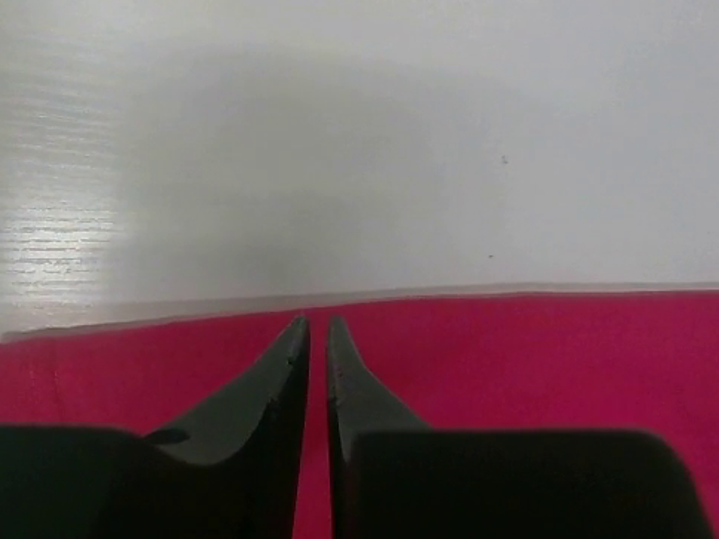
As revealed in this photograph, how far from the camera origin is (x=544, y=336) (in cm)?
23.8

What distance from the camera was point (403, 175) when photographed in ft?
0.71

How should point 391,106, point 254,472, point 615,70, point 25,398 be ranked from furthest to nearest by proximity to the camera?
point 615,70 > point 391,106 > point 25,398 > point 254,472

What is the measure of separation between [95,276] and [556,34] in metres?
0.20

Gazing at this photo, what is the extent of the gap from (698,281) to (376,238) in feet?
0.52

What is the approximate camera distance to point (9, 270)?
7.03 inches

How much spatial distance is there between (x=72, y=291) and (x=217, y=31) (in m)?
0.10

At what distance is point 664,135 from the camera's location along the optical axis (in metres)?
0.25

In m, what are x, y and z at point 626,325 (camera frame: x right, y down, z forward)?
(0.113, 0.024, 0.251)

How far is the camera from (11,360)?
0.589 ft

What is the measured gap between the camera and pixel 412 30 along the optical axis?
8.36 inches

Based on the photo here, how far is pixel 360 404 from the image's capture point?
0.09 metres

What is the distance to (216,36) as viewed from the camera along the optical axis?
19.1 centimetres

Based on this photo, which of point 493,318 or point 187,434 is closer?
point 187,434

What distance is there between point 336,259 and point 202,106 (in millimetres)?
70

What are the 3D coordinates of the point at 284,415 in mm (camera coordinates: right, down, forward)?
(-12, 23, 93)

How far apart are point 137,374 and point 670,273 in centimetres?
22.7

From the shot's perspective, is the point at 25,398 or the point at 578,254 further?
the point at 578,254

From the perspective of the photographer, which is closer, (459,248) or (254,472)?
(254,472)

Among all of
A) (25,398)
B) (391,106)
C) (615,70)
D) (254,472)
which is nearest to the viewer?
(254,472)

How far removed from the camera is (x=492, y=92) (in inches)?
8.87

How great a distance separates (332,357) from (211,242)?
100mm

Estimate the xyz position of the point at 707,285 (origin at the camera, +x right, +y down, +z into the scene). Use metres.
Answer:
(0.159, 0.007, 0.271)
